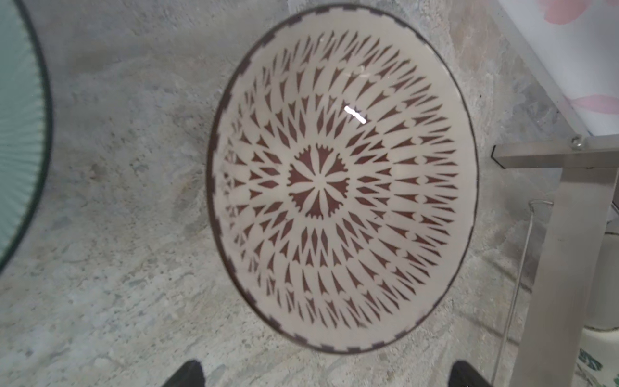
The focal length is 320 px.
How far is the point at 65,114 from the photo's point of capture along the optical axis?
124mm

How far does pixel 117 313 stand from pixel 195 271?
3.1 cm

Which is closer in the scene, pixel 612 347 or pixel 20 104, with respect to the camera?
pixel 20 104

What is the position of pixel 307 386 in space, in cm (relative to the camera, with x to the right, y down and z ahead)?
(-0.1, 9.5, 17.2)

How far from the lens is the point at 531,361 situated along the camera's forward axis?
172 millimetres

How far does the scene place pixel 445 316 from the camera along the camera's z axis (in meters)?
0.22

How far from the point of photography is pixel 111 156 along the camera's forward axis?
130 millimetres

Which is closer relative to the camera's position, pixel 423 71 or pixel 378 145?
pixel 423 71

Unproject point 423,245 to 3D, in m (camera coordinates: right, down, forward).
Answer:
(0.053, 0.023, 0.147)

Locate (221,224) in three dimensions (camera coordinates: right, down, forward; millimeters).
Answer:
(-24, 8, 93)

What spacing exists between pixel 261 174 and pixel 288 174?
13 millimetres

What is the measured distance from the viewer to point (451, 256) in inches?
5.43

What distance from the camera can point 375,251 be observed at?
15.7cm

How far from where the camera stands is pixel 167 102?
0.14m

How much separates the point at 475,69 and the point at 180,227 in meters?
0.22

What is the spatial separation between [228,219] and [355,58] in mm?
79

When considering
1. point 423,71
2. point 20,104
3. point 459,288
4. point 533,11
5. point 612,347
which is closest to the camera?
point 20,104

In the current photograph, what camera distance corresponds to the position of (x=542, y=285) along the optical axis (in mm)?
182

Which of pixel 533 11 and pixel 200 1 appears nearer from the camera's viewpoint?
pixel 200 1

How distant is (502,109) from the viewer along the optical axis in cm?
24.2

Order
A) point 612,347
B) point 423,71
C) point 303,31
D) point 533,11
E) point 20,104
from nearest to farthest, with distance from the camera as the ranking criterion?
point 20,104 → point 303,31 → point 423,71 → point 612,347 → point 533,11

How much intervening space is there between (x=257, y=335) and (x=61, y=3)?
0.485 ft

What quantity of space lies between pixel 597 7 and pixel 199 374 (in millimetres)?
341
